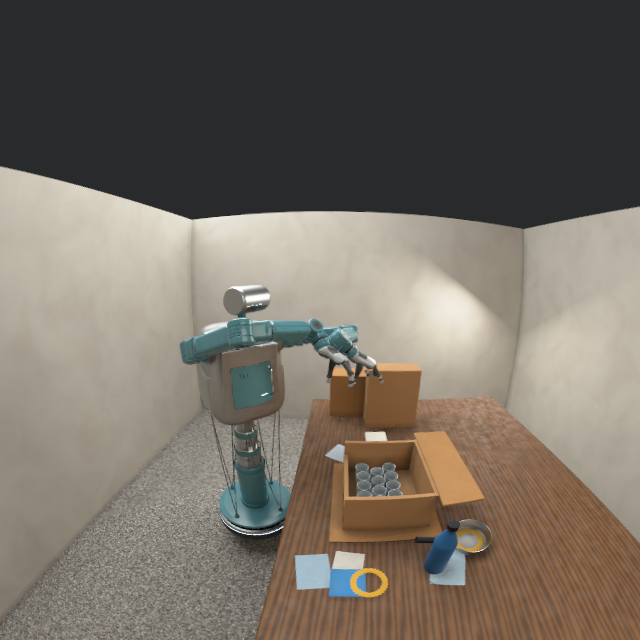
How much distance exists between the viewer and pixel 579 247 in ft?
5.285

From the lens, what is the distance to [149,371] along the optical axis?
82.62 inches

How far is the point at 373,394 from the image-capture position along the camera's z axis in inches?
55.50

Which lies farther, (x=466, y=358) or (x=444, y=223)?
(x=466, y=358)

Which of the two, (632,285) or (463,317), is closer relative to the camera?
(632,285)

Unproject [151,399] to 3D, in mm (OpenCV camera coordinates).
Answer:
(-1485, 701, 2098)

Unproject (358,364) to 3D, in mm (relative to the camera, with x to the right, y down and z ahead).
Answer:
(150, 174, 1079)

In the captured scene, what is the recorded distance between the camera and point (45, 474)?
87.0 centimetres

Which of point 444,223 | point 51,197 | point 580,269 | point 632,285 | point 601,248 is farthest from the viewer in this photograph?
point 444,223

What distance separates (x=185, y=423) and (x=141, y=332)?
3.960 ft

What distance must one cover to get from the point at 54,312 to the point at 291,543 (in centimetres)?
168.7

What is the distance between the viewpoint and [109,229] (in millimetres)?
1531

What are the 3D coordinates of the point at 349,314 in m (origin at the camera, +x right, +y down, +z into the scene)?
(0.291, -0.054, 2.760)

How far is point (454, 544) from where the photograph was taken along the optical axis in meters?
0.507

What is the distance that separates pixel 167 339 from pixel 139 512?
1.579m

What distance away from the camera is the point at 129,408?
5.867 feet

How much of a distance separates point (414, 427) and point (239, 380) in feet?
3.195

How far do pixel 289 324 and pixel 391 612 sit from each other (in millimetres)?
977

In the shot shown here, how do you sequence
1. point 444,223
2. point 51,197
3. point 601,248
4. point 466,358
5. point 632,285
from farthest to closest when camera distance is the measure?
point 466,358 > point 444,223 > point 601,248 > point 632,285 > point 51,197

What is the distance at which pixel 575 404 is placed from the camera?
161.8 cm

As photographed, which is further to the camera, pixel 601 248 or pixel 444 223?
pixel 444 223

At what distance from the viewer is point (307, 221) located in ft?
8.679

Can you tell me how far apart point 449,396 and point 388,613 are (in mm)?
2713
